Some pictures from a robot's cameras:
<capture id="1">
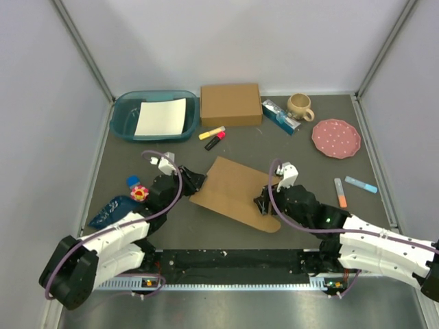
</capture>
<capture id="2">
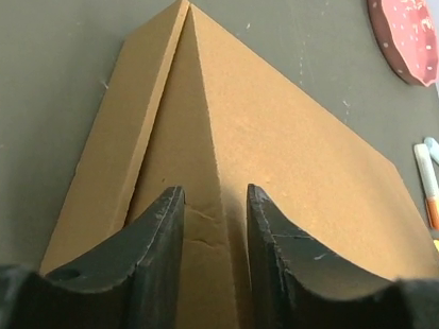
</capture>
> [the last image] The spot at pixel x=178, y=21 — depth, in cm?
Around 21.4 cm.
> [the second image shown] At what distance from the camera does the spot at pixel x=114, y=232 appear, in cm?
Around 17.0 cm.
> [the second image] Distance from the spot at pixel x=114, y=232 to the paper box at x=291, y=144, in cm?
Around 10.4 cm.
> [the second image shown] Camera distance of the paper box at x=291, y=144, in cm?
Around 22.2 cm.
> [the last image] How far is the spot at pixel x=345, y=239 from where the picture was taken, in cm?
Around 21.5 cm.
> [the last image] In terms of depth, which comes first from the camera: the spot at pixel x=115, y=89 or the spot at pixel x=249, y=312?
The spot at pixel x=249, y=312.
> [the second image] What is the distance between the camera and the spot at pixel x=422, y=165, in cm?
Around 56.8 cm.
